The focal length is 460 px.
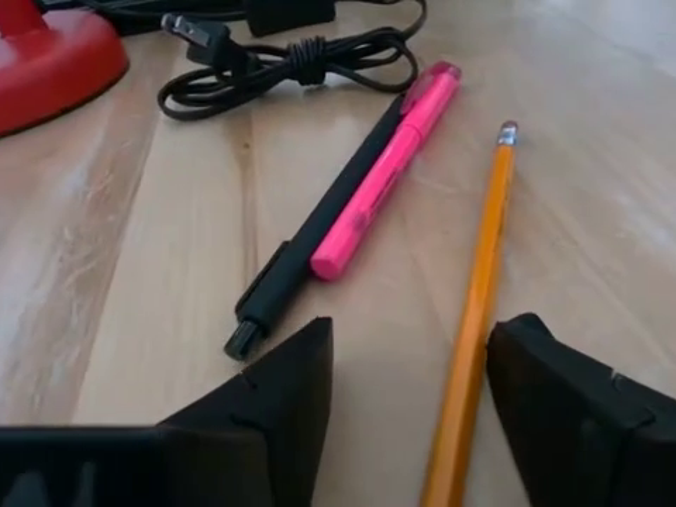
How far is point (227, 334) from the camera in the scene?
0.124 meters

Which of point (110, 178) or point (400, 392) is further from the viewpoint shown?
point (110, 178)

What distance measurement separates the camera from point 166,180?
188 mm

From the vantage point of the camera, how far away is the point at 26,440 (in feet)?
0.119

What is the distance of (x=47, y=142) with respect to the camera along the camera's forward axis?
0.232 meters

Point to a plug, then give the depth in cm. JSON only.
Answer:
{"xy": [206, 41], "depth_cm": 20.3}

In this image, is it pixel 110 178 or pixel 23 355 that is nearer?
pixel 23 355

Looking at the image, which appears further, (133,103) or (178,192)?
(133,103)

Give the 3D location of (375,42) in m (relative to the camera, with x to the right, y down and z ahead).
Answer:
(0.019, -0.103, 0.224)

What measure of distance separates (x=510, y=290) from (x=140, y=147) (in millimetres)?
175

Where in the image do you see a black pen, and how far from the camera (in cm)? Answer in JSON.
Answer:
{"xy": [323, 227], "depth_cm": 13.8}

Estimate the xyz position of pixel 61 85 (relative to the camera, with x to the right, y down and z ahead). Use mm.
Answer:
(-147, -89, 251)

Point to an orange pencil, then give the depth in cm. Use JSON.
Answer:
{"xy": [476, 310], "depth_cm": 11.1}

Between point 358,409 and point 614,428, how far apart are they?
0.182 ft

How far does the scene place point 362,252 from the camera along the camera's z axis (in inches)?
5.47

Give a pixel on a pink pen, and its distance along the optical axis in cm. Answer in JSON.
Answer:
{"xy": [385, 169], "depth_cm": 15.5}

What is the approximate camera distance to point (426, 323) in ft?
0.381

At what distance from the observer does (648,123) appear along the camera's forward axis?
16.6 cm

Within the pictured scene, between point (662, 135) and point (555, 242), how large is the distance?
0.244 feet

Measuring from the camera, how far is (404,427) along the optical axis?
0.318 ft
